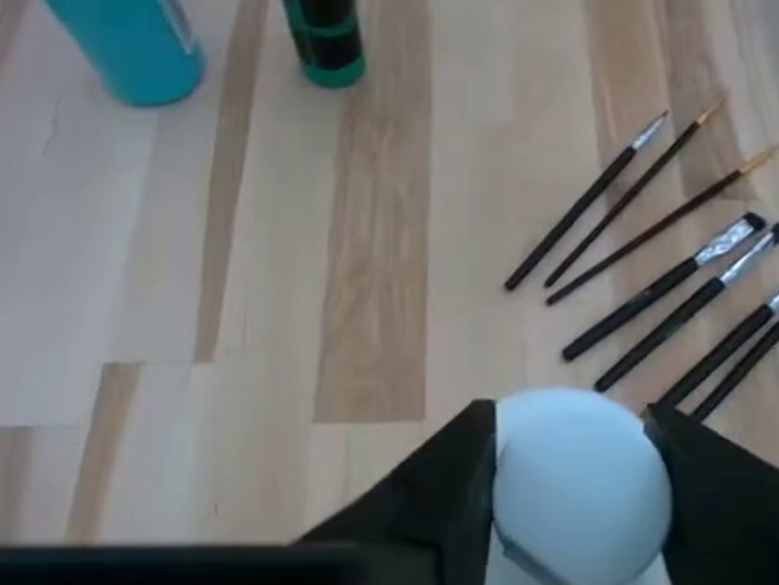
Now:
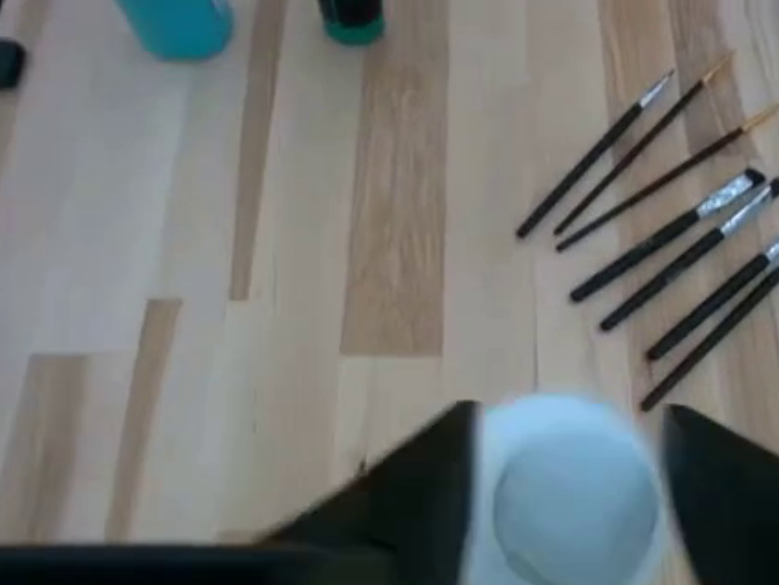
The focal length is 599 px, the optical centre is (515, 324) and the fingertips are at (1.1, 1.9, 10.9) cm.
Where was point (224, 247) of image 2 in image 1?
[189, 304]
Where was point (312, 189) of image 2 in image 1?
[285, 242]
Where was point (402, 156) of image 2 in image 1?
[382, 204]
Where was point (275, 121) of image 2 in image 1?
[248, 170]
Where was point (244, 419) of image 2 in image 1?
[206, 495]
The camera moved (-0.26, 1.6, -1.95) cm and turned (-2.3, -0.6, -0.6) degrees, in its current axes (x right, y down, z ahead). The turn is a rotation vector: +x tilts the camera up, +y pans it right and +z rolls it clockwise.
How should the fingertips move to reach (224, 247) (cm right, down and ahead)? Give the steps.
Same point in image 1: (189, 304)
Lens distortion: small
Without the rotation = (189, 304) rotated by (2.3, 0.6, 0.6) degrees = (197, 277)
Shift in y = 277 - 247 = 30 px
Pixels from centre = 277 - 324 = -47 px
Depth = (focal length * move down - pixels from centre * move ahead) / shift = (599 * 1.6 - (-47) * (-1.95)) / 30 = (958.4 - 91.65) / 30 = 866.75 / 30 = 28.9 cm
Right of the camera = (x - centre x) * depth / focal length = (224 - 515) * 28.9 / 599 = -14.0 cm
Down from the camera = (y - centre y) * depth / focal length = (247 - 324) * 28.9 / 599 = -3.7 cm
From the fingertips = (right, down, depth) - fingertips = (-14.0, -3.7, 28.9) - (1.1, 1.9, 10.9) = (-15.1, -5.6, 18.0) cm
Would the fingertips close on that exact spot? no
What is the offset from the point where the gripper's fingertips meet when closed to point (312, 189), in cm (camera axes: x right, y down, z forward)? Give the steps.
Same point in image 1: (285, 242)
Lens distortion: small
Without the rotation = (285, 242) rotated by (2.3, 0.6, 0.6) degrees = (292, 215)
Shift in y = 215 - 189 = 26 px
Pixels from centre = 215 - 324 = -109 px
Depth = (focal length * move down - pixels from centre * move ahead) / shift = (599 * 1.6 - (-109) * (-1.95)) / 26 = (958.4 - 212.55) / 26 = 745.85 / 26 = 28.7 cm
Right of the camera = (x - centre x) * depth / focal length = (312 - 515) * 28.7 / 599 = -9.7 cm
Down from the camera = (y - centre y) * depth / focal length = (189 - 324) * 28.7 / 599 = -6.5 cm
From the fingertips = (right, down, depth) - fingertips = (-9.7, -6.5, 28.7) - (1.1, 1.9, 10.9) = (-10.8, -8.4, 17.8) cm
Would the fingertips close on that exact spot? no
